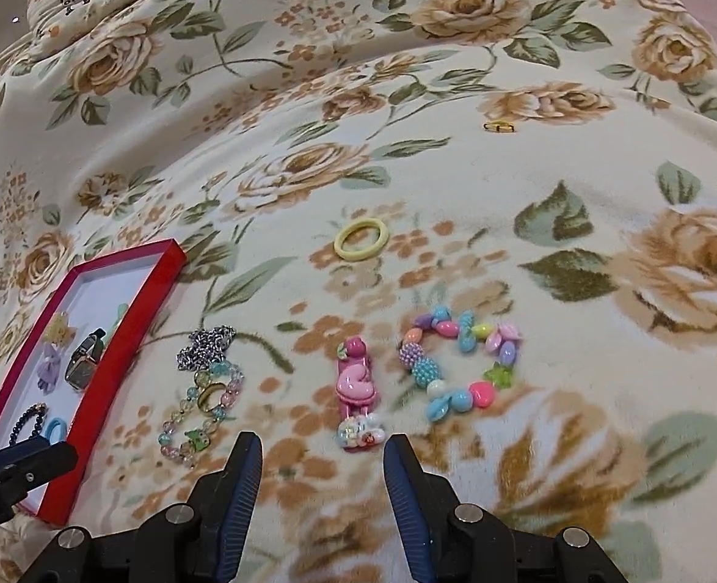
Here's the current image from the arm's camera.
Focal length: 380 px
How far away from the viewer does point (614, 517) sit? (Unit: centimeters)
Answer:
About 10.0 cm.
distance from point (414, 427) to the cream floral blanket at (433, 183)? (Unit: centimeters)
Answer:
About 19.5 cm.
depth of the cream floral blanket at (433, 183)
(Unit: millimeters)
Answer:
About 284 mm.
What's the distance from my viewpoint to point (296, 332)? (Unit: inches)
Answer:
About 9.1 in.
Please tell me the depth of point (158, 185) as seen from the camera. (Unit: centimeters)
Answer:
About 52.8 cm.
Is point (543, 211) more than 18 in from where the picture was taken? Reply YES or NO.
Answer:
NO.
